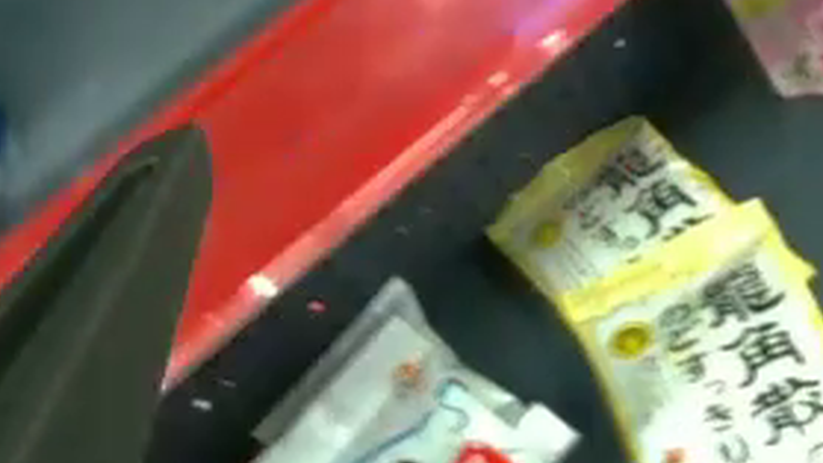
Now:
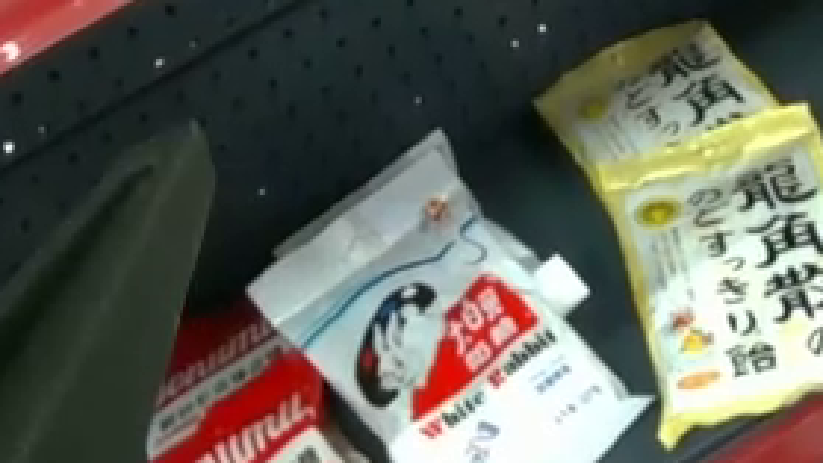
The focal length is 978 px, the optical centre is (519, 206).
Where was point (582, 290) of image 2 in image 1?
[569, 434]
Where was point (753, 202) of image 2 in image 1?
[724, 315]
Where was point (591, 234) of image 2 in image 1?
[567, 368]
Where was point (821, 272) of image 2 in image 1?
[803, 385]
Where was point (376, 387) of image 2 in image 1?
out of view
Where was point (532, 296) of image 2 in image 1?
[520, 454]
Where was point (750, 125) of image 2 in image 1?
[707, 230]
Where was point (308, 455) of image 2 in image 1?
out of view
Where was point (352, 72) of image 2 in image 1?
hidden
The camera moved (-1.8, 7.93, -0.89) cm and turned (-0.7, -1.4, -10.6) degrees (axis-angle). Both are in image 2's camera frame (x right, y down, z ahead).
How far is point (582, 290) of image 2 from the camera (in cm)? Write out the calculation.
Same point in image 1: (569, 434)
Lens distortion: small
With the camera's turn undone = (569, 434) rotated by (0.7, 1.4, 10.6) degrees = (551, 429)
Disparity in y = 429 - 290 = 139 px
Pixels from centre = 429 - 206 = 223 px
Depth = (focal length * move down - pixels from centre * move ahead) / disparity = (978 * 7.93 - 223 * (-0.89)) / 139 = (7755.54 - (-198.47)) / 139 = 7954.01 / 139 = 57.2 cm
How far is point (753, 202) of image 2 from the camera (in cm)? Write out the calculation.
Same point in image 1: (724, 315)
Lens distortion: small
With the camera's turn undone = (724, 315) rotated by (0.7, 1.4, 10.6) degrees = (726, 342)
Disparity in y = 342 - 202 = 140 px
Pixels from centre = 342 - 206 = 136 px
Depth = (focal length * move down - pixels from centre * move ahead) / disparity = (978 * 7.93 - 136 * (-0.89)) / 140 = (7755.54 - (-121.04)) / 140 = 7876.58 / 140 = 56.3 cm
